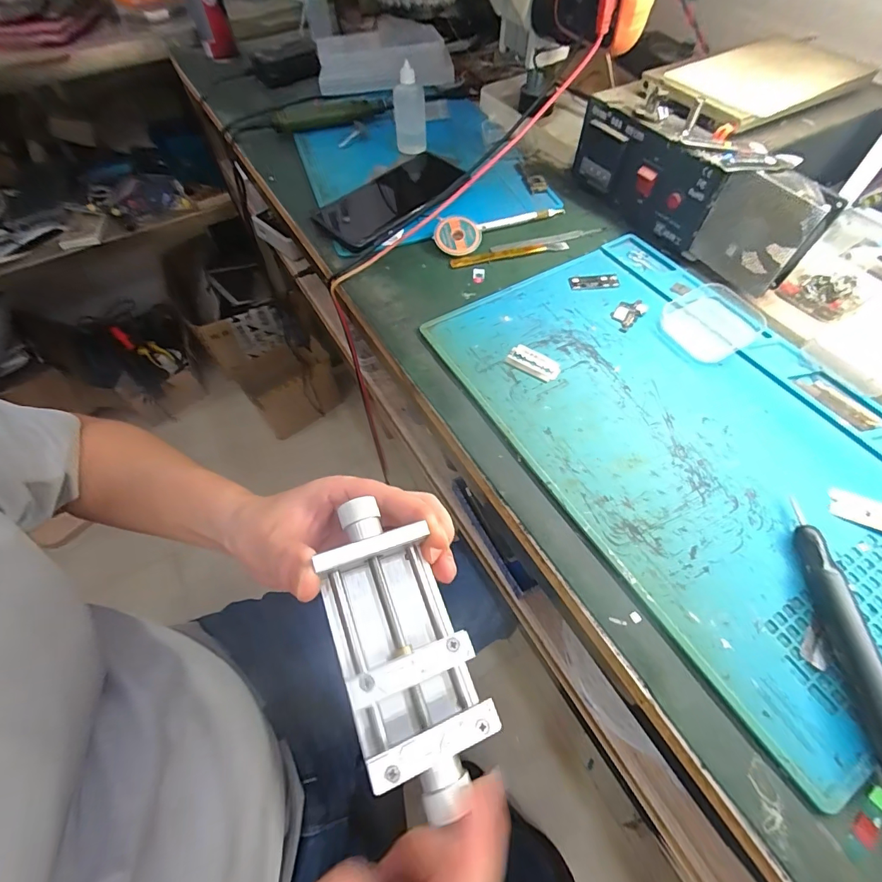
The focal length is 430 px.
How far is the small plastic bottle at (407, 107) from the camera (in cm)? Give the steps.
Edge pixels: (406, 59), (411, 155)
True size ≈ 11.4 cm
Size in pixels = sqrt((411 - 406)^2 + (155 - 59)^2) = 96 px
Depth = focal length * true size / size in pixels = 430 * 11.4 / 96 = 51.1 cm
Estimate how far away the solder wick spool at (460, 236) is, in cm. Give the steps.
Edge pixels: (433, 236), (482, 236)
True size ≈ 5.0 cm
Size in pixels = 482 - 433 = 49 px
Depth = focal length * true size / size in pixels = 430 * 5.0 / 49 = 43.9 cm
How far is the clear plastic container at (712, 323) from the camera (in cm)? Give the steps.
Edge pixels: (684, 293), (740, 350)
True size ≈ 6.7 cm
Size in pixels = sqrt((740 - 684)^2 + (350 - 293)^2) = 80 px
Depth = focal length * true size / size in pixels = 430 * 6.7 / 80 = 36.0 cm
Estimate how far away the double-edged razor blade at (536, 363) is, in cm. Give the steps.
Edge pixels: (509, 351), (558, 376)
True size ≈ 4.4 cm
Size in pixels = sqrt((558 - 509)^2 + (376 - 351)^2) = 55 px
Depth = focal length * true size / size in pixels = 430 * 4.4 / 55 = 34.4 cm
